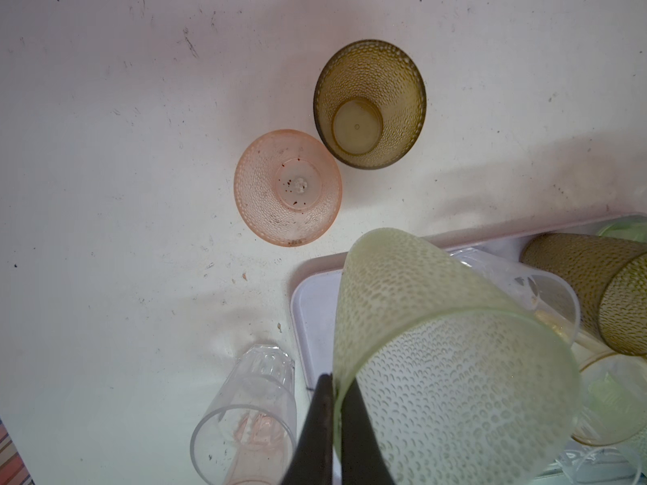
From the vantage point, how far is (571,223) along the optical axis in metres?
0.26

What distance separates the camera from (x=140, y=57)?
0.780 ft

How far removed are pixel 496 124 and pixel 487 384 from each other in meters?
0.23

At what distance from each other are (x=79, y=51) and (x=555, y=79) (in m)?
0.42

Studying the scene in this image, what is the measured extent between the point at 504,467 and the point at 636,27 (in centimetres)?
35.9

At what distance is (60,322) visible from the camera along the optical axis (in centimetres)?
29.5

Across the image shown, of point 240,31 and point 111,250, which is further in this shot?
point 111,250

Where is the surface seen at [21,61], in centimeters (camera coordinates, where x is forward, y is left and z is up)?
(24.0, 25.5, 14.4)

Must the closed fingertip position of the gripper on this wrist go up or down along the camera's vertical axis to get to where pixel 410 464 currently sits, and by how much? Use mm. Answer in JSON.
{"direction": "down", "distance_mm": 32}

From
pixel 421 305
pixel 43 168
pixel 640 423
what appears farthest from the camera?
pixel 43 168

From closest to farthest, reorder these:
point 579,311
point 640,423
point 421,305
point 421,305 < point 579,311 < point 640,423

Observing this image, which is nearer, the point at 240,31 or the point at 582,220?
the point at 240,31

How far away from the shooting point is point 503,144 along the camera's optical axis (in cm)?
25.1

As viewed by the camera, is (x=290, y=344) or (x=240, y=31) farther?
(x=290, y=344)

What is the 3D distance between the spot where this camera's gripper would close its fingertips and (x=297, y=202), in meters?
0.19

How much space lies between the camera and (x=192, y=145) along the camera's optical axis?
25.3cm

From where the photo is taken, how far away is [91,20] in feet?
0.76

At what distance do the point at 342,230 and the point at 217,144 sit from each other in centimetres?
13.8

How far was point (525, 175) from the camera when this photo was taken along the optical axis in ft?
0.84

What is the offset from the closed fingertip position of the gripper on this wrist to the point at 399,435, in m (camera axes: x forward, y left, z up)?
(0.019, -0.029, -0.027)

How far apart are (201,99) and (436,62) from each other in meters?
0.21

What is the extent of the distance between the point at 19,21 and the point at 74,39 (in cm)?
4.3

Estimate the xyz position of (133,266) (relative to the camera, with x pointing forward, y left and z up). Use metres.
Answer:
(0.280, 0.189, -0.023)

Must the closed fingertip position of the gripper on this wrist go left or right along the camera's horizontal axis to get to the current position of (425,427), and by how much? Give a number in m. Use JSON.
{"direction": "right", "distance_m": 0.041}

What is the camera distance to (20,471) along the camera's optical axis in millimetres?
368

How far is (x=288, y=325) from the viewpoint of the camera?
29.4 centimetres

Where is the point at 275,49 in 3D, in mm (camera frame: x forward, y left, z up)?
(235, 41, 156)
